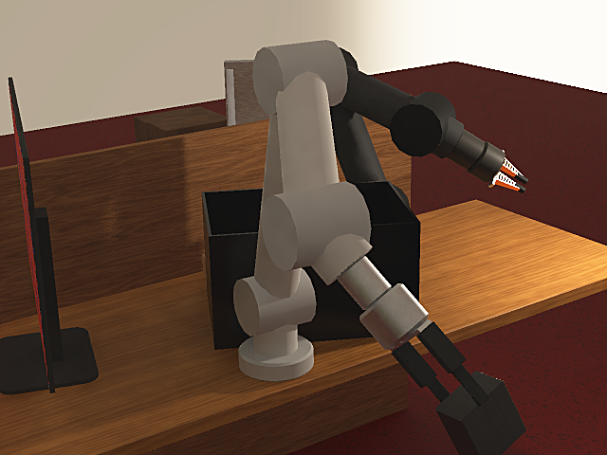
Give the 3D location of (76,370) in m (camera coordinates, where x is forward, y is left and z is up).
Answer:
(1.829, 0.395, -0.248)

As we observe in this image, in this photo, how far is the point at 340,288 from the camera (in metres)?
1.910

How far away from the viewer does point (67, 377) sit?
1803 millimetres

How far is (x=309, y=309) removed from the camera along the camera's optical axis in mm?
1793

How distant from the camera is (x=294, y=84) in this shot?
1.518m

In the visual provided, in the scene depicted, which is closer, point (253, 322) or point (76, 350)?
point (253, 322)

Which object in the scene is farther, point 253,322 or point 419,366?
point 253,322

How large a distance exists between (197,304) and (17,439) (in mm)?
555

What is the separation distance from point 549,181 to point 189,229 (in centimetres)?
311.5

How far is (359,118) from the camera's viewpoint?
224.9cm

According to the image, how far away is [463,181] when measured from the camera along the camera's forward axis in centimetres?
529.7

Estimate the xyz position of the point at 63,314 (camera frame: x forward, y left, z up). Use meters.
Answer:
(2.077, 0.475, -0.171)

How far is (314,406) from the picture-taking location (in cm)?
294.8

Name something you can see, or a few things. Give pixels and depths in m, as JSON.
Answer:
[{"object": "monitor", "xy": [27, 347], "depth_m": 1.918}]

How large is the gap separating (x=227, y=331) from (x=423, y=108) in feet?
1.908

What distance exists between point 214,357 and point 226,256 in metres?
0.186

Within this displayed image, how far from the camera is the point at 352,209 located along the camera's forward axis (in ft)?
4.439

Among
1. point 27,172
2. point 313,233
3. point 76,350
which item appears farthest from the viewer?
point 76,350
